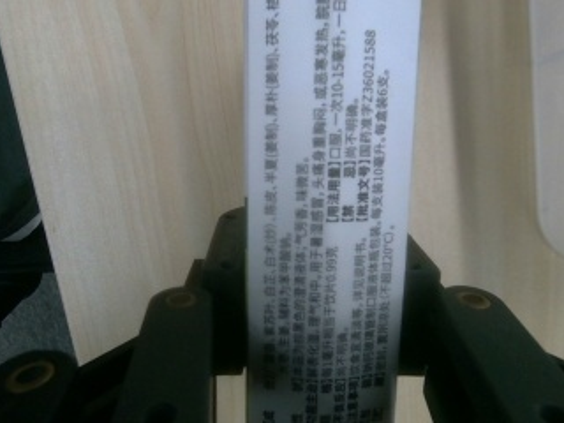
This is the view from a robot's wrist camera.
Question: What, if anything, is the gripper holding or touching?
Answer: The gripper is holding a white box printed with Chinese text.

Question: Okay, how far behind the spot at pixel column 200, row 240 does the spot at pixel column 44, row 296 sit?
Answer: The gap is 577 mm.

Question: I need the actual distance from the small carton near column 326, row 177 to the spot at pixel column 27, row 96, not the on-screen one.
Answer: Approximately 148 mm.

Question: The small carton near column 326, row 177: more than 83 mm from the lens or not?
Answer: no

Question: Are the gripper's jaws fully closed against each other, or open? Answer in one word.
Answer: Open

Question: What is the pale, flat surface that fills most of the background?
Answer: It is a light wood-grain tabletop.

